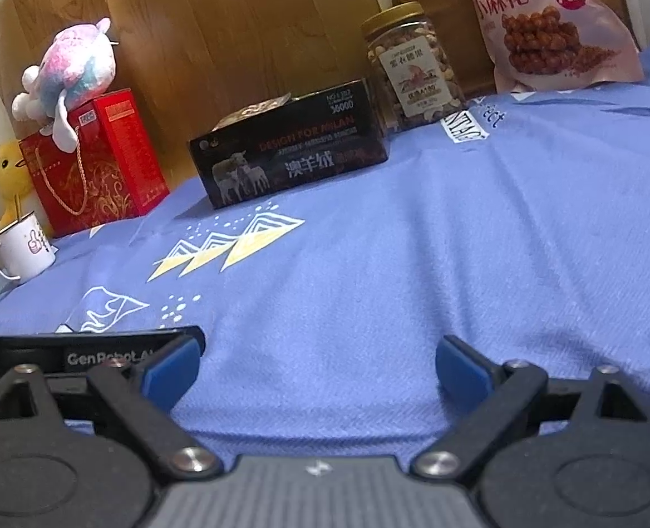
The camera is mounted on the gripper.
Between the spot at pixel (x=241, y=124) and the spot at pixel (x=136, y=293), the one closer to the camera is the spot at pixel (x=136, y=293).
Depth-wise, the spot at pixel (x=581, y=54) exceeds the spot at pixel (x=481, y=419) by 29.4 cm.
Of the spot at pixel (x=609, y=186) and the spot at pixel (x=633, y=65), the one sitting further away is the spot at pixel (x=633, y=65).
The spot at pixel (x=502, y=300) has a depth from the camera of 17.1 cm.
